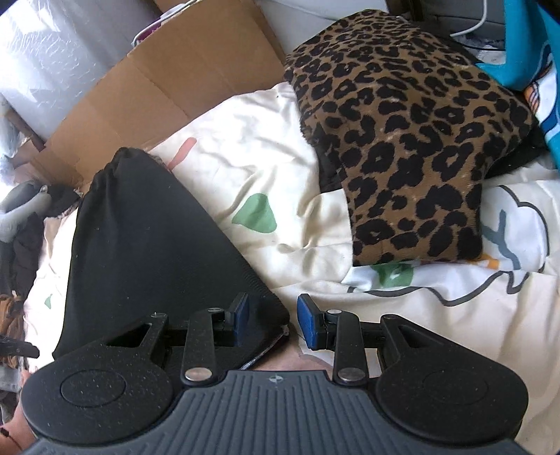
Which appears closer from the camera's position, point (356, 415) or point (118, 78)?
point (356, 415)

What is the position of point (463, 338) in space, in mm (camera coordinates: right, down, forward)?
(113, 62, 118)

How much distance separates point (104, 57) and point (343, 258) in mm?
677

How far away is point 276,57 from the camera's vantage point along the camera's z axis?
361 mm

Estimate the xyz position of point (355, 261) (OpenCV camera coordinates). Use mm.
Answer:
(47, 16, 154)

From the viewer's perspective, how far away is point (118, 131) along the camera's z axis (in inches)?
20.52

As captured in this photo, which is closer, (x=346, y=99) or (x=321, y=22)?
(x=346, y=99)

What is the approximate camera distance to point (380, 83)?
0.174 metres

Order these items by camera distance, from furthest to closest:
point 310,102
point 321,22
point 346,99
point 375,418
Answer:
point 321,22, point 310,102, point 346,99, point 375,418

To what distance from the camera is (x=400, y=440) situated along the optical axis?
1.34 inches

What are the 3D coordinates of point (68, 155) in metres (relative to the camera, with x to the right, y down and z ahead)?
(-0.661, -0.256, 0.592)

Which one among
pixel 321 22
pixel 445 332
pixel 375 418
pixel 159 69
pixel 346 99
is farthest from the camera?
pixel 159 69

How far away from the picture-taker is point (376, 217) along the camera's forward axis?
175mm

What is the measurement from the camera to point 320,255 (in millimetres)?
193

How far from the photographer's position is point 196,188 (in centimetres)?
32.9

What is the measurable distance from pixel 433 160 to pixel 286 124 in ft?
0.672

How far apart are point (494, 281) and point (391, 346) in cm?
11.4

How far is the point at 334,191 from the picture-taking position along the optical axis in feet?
0.728

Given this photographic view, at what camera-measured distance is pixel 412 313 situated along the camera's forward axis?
13.8 centimetres

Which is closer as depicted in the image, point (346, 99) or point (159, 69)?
point (346, 99)

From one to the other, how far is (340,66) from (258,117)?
0.164 m

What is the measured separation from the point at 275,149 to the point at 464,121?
8.11 inches

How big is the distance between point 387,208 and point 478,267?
78mm
